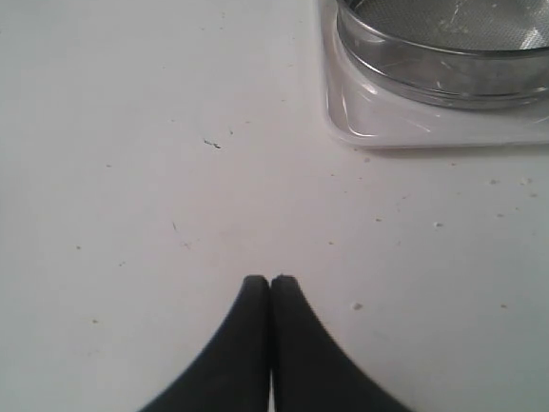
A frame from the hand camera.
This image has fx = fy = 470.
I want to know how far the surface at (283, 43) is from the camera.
Looks like 38.6 cm.

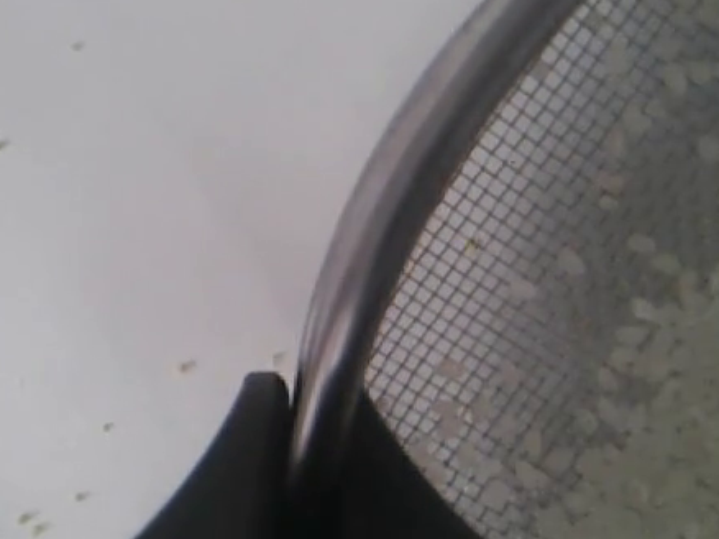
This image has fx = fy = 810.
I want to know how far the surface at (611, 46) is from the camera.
Looks like 14.3 cm.

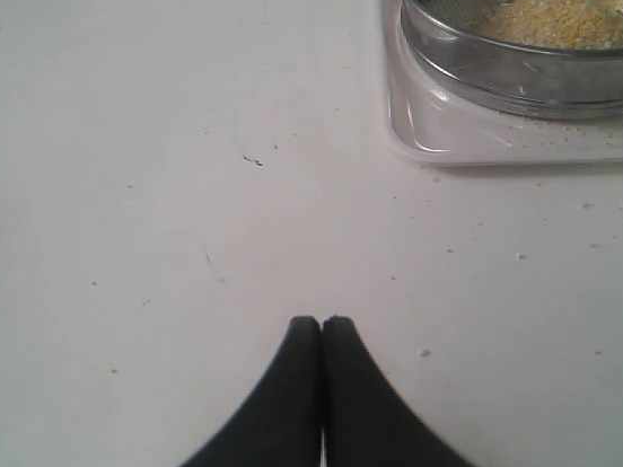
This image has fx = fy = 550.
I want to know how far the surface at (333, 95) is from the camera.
Looks like 34.8 cm.

